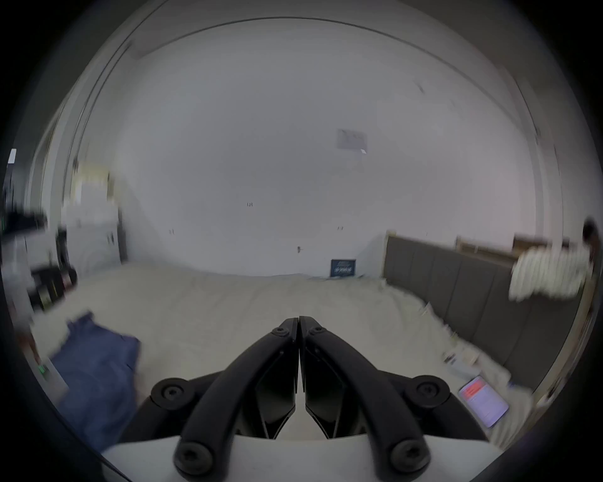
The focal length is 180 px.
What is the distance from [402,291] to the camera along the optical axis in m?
0.749

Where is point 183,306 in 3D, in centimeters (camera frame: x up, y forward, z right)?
(-29.8, 66.7, -54.1)

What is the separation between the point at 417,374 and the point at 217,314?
72.2 centimetres

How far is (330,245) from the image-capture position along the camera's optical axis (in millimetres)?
1214

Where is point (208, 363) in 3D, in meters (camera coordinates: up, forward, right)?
(-0.344, 0.380, -0.263)

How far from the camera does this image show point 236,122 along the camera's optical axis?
104.0 centimetres

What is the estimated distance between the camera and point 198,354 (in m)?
0.406

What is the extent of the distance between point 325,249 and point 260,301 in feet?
1.983

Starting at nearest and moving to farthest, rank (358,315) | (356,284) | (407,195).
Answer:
(358,315) < (356,284) < (407,195)

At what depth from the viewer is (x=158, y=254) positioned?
1.131m

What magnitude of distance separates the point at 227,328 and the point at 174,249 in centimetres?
94.5

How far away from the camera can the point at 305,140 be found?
43.27 inches

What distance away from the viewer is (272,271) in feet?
3.961

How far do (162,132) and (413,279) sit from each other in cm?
200.3

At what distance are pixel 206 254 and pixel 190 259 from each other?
0.147 m

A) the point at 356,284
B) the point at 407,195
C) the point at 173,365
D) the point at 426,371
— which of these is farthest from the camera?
the point at 407,195

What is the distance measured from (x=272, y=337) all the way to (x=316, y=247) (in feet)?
3.721

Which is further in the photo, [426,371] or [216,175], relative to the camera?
[216,175]

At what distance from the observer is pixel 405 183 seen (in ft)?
3.891

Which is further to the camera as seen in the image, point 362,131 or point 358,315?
point 362,131

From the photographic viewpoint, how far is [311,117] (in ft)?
3.522

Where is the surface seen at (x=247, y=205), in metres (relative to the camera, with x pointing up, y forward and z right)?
(0.243, 1.137, -0.364)

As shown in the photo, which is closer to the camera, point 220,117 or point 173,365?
point 173,365
